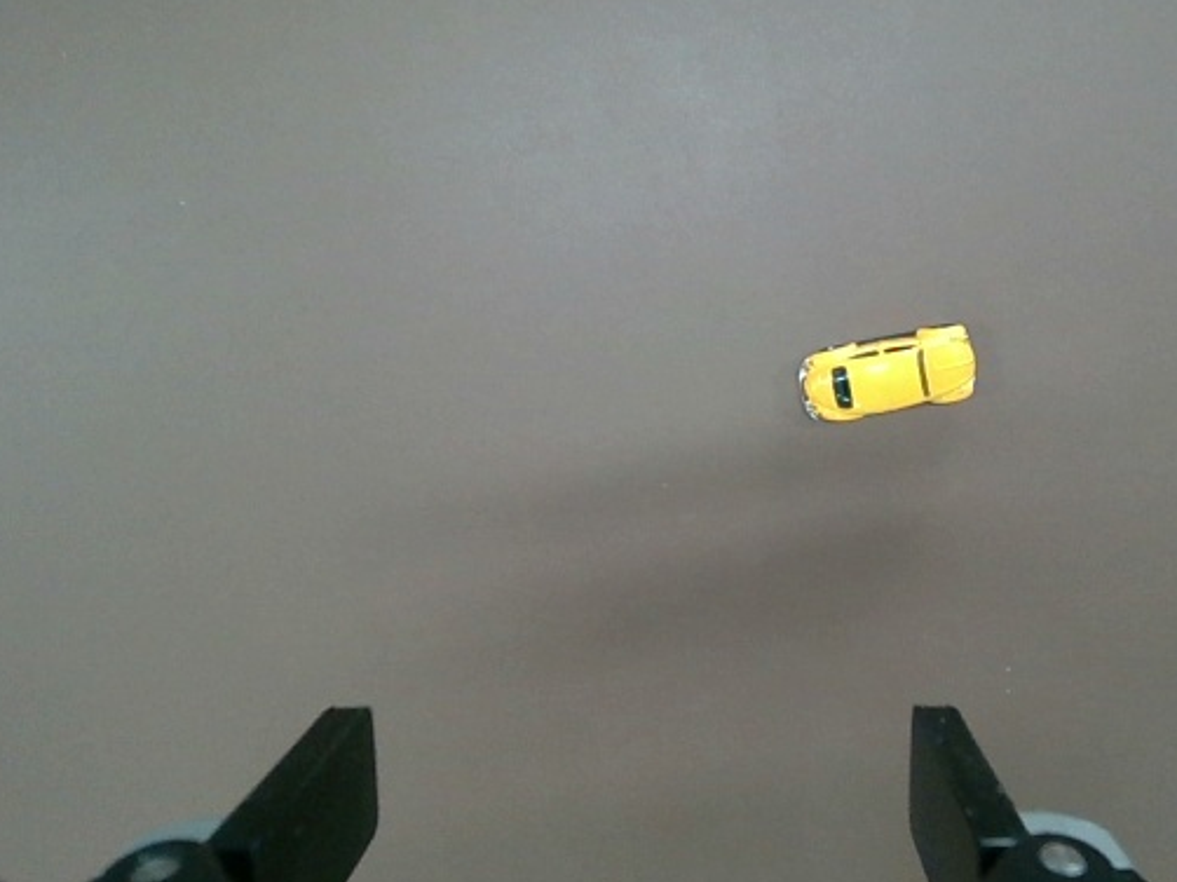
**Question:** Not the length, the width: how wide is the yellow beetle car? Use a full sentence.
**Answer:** The real-world width of the yellow beetle car is close to 4.3 centimeters.

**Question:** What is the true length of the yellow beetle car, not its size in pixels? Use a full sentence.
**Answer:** In the real world, the longest dimension of the yellow beetle car is about 10.7 centimeters.

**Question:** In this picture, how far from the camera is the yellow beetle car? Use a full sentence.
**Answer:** In this image, the depth of the yellow beetle car is roughly 54.9 centimeters.

